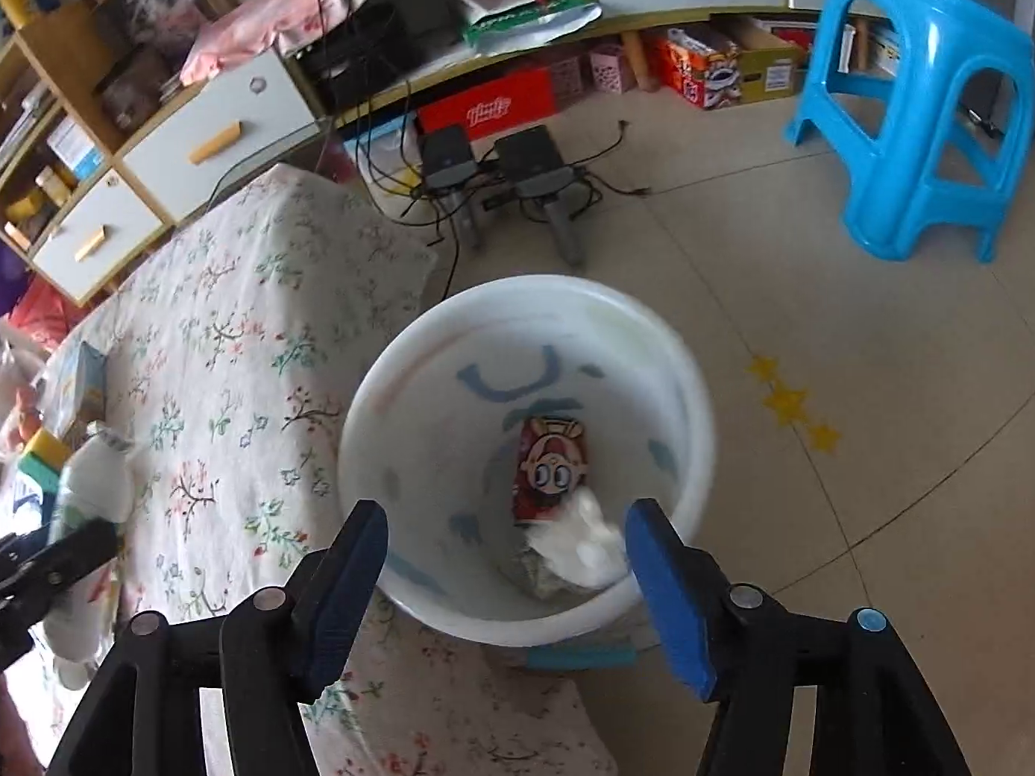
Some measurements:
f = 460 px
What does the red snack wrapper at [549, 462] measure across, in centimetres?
5.4 centimetres
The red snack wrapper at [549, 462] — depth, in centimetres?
34.2 centimetres
